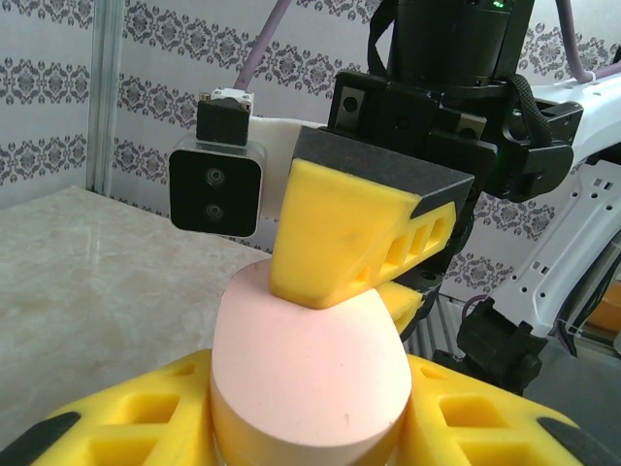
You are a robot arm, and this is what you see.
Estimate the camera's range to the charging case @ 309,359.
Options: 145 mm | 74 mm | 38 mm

74 mm

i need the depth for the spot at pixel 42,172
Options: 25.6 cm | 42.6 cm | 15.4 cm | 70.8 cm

70.8 cm

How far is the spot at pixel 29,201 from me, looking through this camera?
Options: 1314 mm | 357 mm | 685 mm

685 mm

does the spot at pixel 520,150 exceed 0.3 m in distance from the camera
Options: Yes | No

No

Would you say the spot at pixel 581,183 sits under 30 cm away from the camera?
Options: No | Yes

No

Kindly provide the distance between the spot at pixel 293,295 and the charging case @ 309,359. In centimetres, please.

1.7 cm

